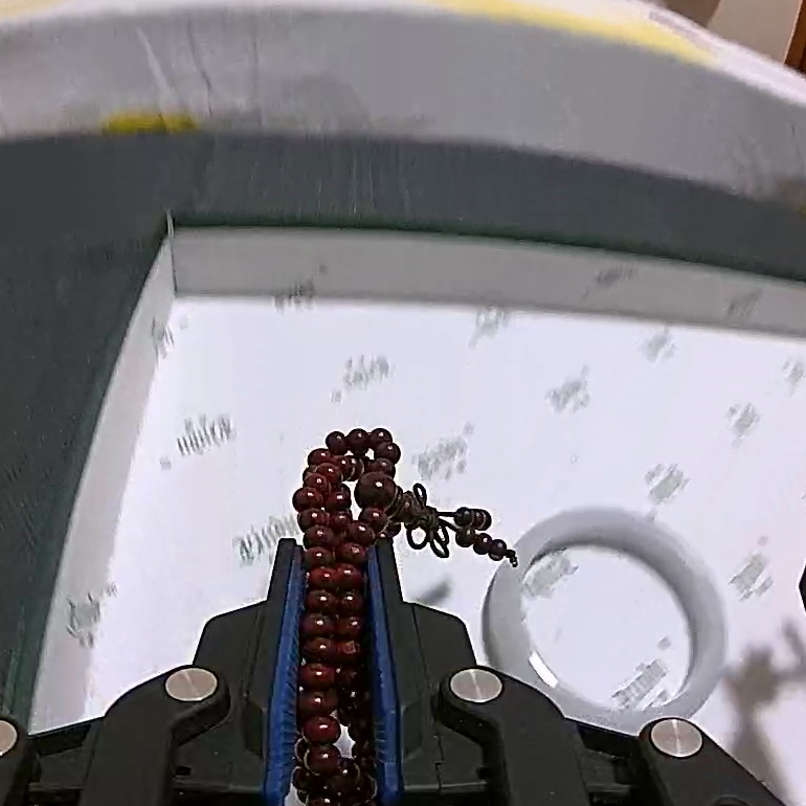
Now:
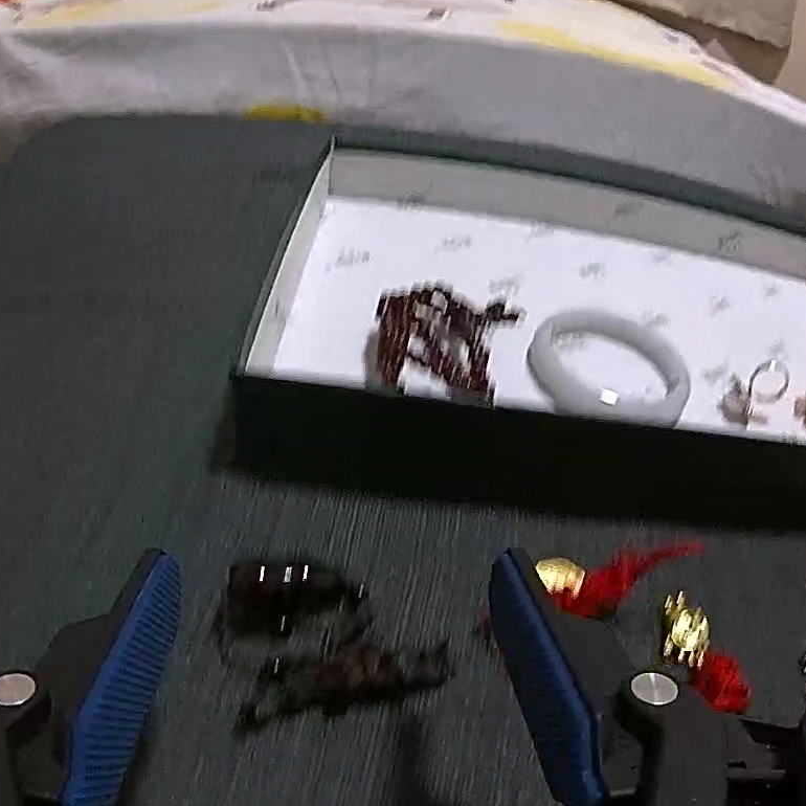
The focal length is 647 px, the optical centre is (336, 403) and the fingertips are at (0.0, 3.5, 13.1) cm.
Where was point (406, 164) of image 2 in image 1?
[287, 242]
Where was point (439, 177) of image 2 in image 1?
[337, 255]
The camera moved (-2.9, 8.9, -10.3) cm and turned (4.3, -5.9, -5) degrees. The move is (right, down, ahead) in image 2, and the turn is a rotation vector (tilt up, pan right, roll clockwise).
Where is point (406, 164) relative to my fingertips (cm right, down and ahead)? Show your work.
Match in image 1: (287, 242)
Lens distortion: too large to triangulate
Depth ≈ 33.6 cm
Right of the camera ≈ 3.9 cm
Down from the camera ≈ -13.1 cm
Offset = (right, down, depth) − fingertips = (3.9, -13.1, 33.6) − (0.0, 3.5, 13.1) = (3.9, -16.6, 20.5) cm
If I closed now, would that point be between the fingertips? no
